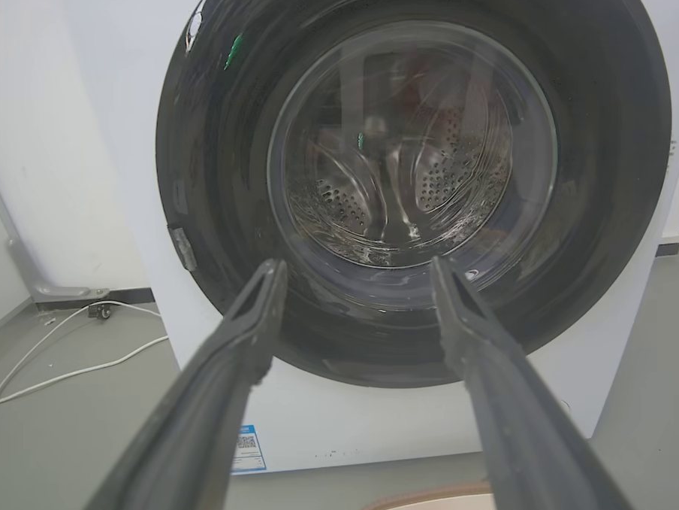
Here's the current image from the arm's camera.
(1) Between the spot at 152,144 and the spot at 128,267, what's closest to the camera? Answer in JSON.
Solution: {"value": "spot at 152,144"}
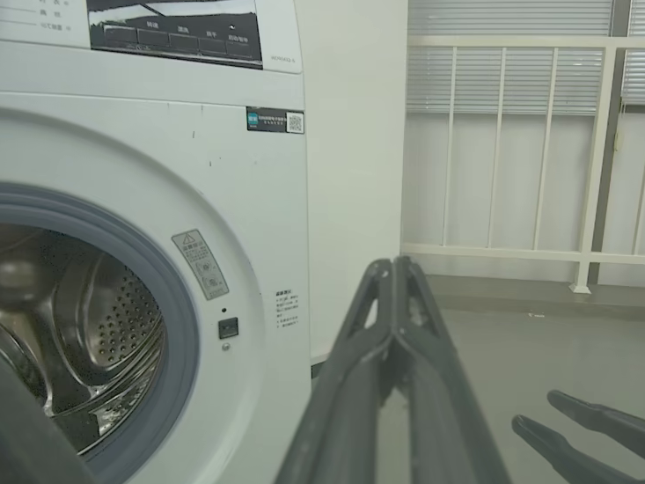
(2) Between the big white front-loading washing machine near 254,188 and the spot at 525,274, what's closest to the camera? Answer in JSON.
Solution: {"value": "big white front-loading washing machine near 254,188"}
